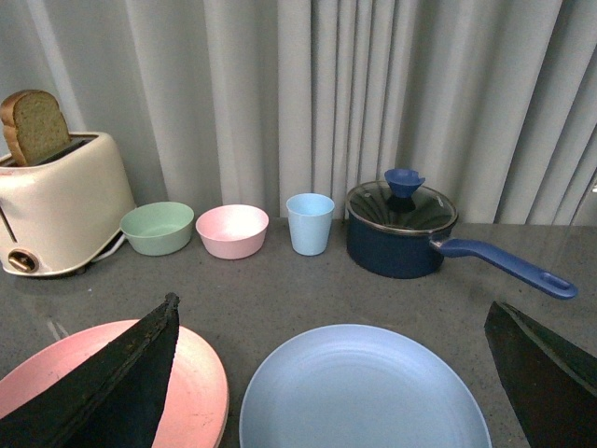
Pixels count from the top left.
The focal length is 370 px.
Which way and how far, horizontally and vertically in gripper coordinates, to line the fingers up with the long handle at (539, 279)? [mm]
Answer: right by 260 and down by 186
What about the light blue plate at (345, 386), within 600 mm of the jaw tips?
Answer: yes
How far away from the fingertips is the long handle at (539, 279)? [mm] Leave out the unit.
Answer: 408
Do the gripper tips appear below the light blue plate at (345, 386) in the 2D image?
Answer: no
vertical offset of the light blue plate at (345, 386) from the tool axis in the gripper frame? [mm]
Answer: down by 270
